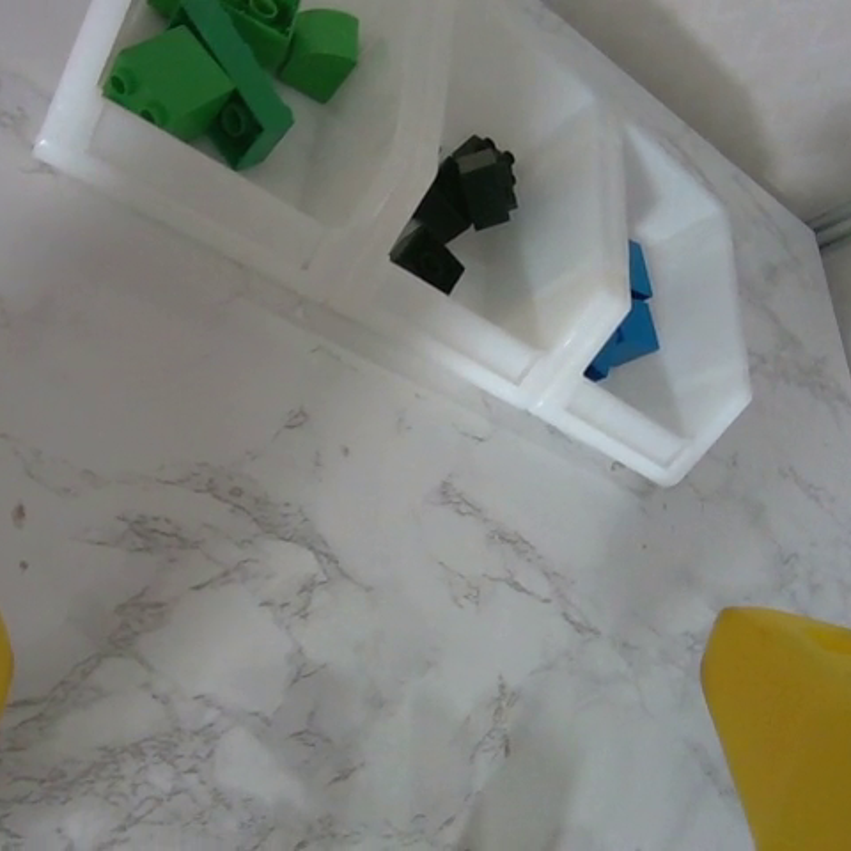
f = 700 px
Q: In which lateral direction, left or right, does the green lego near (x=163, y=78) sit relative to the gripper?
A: left
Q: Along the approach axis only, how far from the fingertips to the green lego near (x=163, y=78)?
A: roughly 22.9 cm
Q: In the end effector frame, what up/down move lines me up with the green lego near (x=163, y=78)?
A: 5.7 cm up
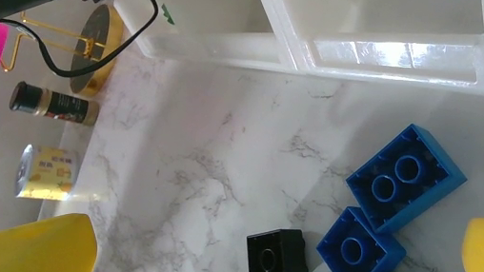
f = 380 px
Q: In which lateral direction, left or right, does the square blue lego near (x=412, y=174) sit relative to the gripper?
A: right
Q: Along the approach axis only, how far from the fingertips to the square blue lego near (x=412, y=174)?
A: roughly 8.3 cm
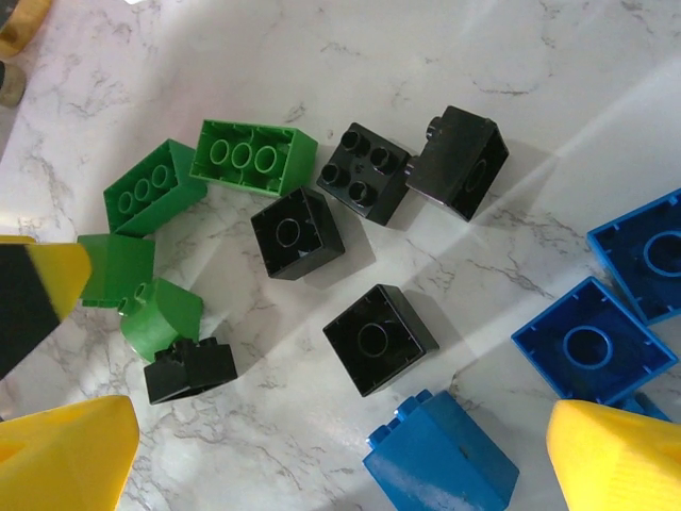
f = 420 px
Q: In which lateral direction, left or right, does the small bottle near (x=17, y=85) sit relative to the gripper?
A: left
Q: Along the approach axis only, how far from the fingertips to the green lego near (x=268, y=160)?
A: roughly 13.6 cm
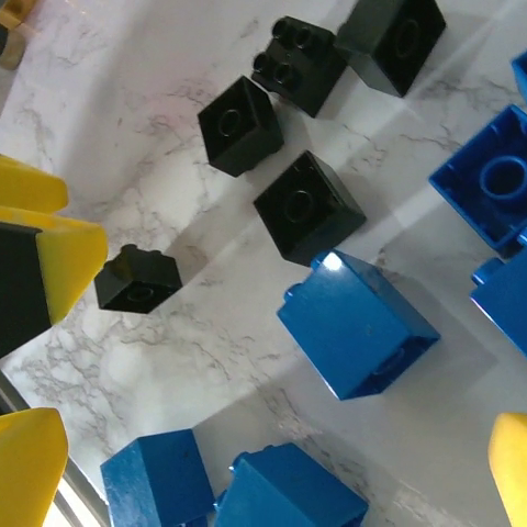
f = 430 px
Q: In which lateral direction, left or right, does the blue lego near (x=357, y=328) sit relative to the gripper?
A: right
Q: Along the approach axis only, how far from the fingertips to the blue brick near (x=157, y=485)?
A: roughly 5.4 cm
